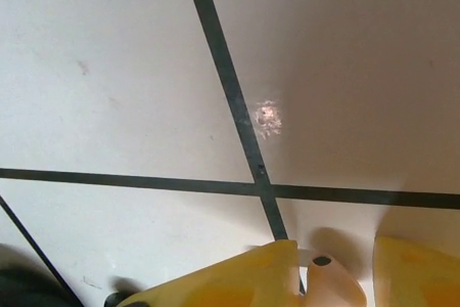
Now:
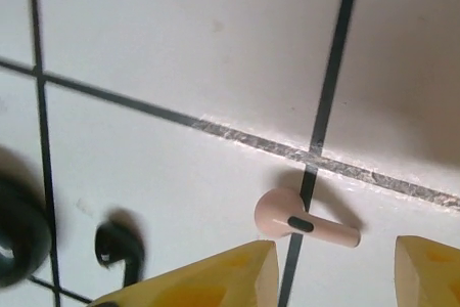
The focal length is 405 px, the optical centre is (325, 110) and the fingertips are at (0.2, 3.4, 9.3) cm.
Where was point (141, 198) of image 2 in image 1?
[136, 264]
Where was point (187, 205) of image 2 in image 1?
[176, 263]
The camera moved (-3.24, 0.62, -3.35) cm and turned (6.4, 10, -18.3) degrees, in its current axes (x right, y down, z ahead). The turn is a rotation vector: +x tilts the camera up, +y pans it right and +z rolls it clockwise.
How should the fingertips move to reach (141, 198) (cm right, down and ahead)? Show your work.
Match in image 1: (136, 264)
Lens distortion: small
Without the rotation = (136, 264) rotated by (-6.4, -10, 18.3) degrees = (-25, 247)
Shift in x = -25 - 141 = -166 px
Pixels from centre = -25 - 325 = -350 px
Depth = (focal length × move right - pixels from centre × move ahead) / shift = (405 × (-3.24) - (-350) × (-3.35)) / (-166) = (-1312.2 - 1172.5) / (-166) = -2484.7 / (-166) = 15.0 cm
Right of the camera = (x - centre x) × depth / focal length = (141 - 325) × 15.0 / 405 = -6.8 cm
Down from the camera = (y - centre y) × depth / focal length = (198 - 110) × 15.0 / 405 = 3.3 cm
From the fingertips = (right, down, depth) - fingertips = (-6.8, 3.3, 15.0) - (0.2, 3.4, 9.3) = (-7.0, -0.1, 5.7) cm
Between the fingers? no
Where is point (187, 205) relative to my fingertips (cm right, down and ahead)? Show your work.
Match in image 1: (176, 263)
Lens distortion: small
Without the rotation = (176, 263) rotated by (-6.4, -10, 18.3) degrees = (25, 259)
Shift in x = 25 - 187 = -162 px
Pixels from centre = 25 - 325 = -300 px
Depth = (focal length × move right - pixels from centre × move ahead) / shift = (405 × (-3.24) - (-300) × (-3.35)) / (-162) = (-1312.2 - 1005) / (-162) = -2317.2 / (-162) = 14.3 cm
Right of the camera = (x - centre x) × depth / focal length = (187 - 325) × 14.3 / 405 = -4.9 cm
Down from the camera = (y - centre y) × depth / focal length = (205 - 110) × 14.3 / 405 = 3.4 cm
From the fingertips = (right, down, depth) - fingertips = (-4.9, 3.4, 14.3) - (0.2, 3.4, 9.3) = (-5.1, 0.0, 5.0) cm
Between the fingers? no
